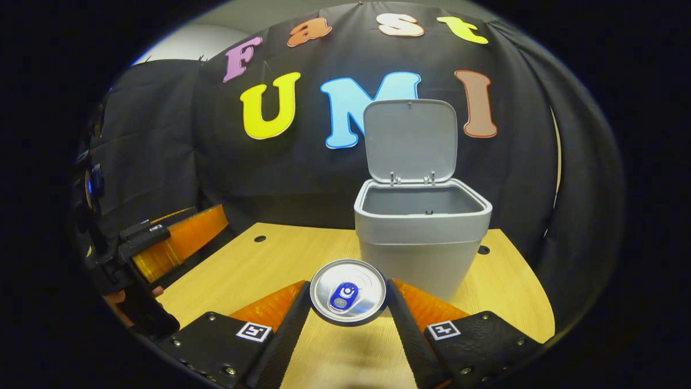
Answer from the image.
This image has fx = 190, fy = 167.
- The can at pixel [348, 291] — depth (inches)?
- Approx. 4.5 inches
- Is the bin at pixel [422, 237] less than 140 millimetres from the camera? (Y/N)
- N
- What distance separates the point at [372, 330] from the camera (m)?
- Approx. 0.263 metres
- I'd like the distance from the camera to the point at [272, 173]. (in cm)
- Approx. 71.0 centimetres
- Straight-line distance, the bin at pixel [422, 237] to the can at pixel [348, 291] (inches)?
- Approx. 5.6 inches
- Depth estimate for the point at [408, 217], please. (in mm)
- Approx. 211 millimetres
